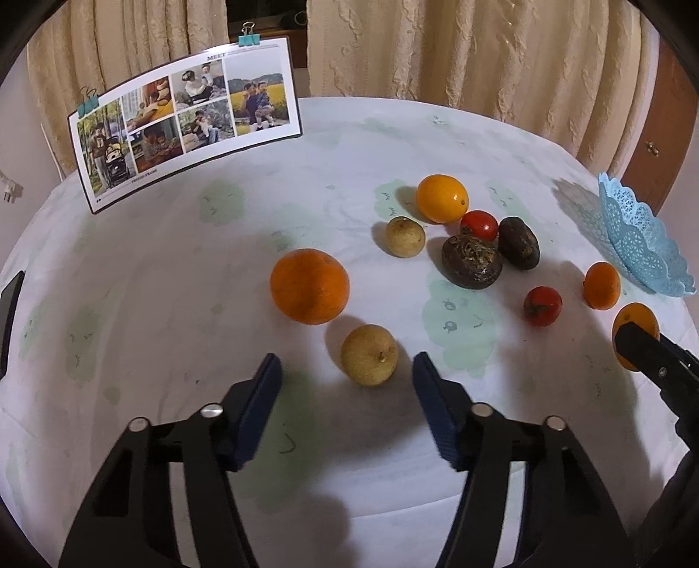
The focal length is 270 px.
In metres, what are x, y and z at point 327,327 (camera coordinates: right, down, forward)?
(-0.011, 0.020, 0.143)

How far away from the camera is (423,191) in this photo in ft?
0.60

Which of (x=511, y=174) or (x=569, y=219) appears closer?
(x=569, y=219)

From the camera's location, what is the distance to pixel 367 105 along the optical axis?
13.72 inches

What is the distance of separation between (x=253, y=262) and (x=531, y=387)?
7.46 inches

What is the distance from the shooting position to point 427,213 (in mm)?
189

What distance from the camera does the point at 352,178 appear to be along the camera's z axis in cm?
23.5

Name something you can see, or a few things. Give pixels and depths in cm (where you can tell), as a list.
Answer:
- photo calendar [184,118]: 22.3 cm
- basket [641,245]
- large orange [309,286]: 12.1 cm
- small orange [602,286]
- yellow-orange fruit [442,199]: 17.4 cm
- small tan fruit [370,355]: 11.1 cm

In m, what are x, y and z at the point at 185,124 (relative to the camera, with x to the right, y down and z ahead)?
(-0.188, -0.192, 0.228)

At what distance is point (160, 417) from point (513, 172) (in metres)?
0.42

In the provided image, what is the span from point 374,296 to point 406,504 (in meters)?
0.11

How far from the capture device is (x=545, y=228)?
20.9 cm

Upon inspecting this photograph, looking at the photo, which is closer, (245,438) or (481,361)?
(245,438)

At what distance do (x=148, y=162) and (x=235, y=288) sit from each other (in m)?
0.23

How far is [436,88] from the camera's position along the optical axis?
50.4cm

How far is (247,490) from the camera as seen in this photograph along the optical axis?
90mm

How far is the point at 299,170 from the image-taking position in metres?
0.24

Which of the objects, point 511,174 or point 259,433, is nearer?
point 259,433
